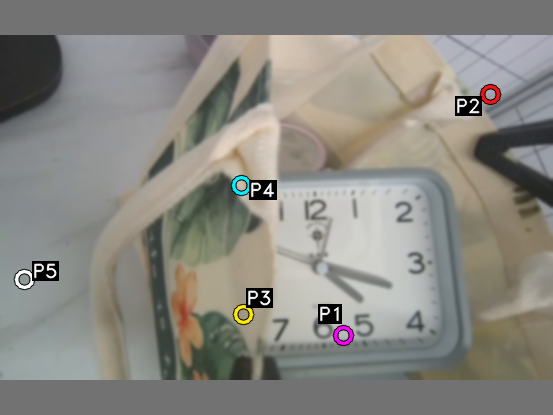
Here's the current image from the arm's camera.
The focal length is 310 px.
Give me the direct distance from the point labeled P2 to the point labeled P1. 83.0 cm.
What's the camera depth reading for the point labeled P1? 15.3 cm.
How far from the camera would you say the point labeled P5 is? 24.6 cm.
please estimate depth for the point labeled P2 77.0 cm.
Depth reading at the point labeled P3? 9.7 cm.
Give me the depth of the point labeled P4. 9.3 cm.
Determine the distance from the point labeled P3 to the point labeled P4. 3.7 cm.
